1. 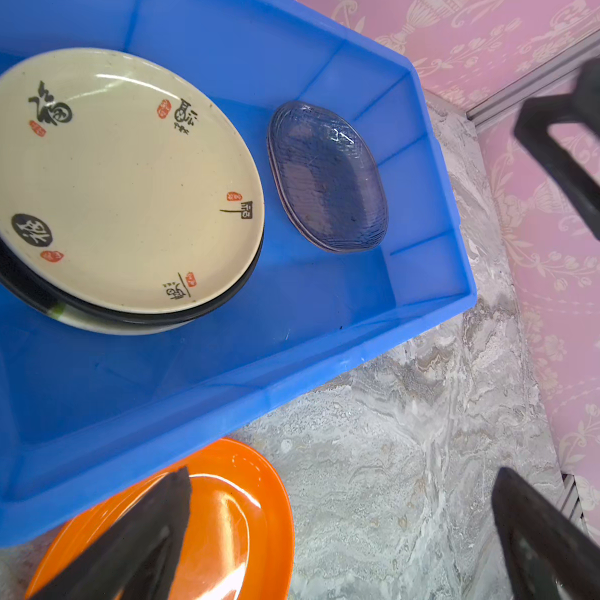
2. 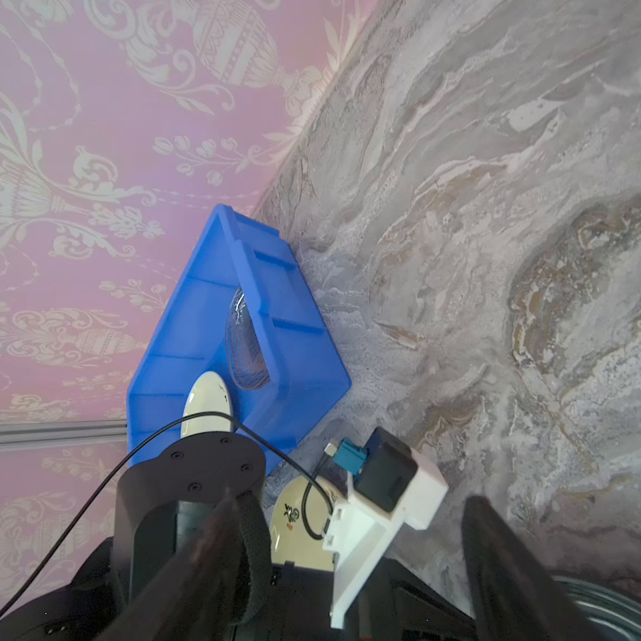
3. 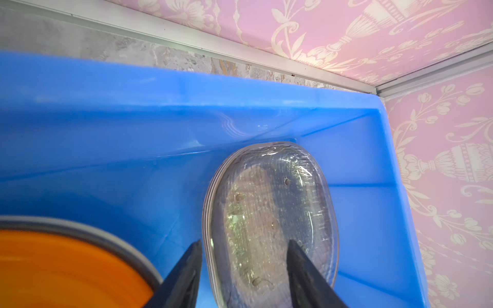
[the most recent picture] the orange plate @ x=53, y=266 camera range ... 68 mm.
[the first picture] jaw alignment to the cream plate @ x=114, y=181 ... Left: 136 mm, up: 53 mm.
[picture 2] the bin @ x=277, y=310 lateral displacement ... Left: 65 mm.
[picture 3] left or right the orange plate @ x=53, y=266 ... Left.
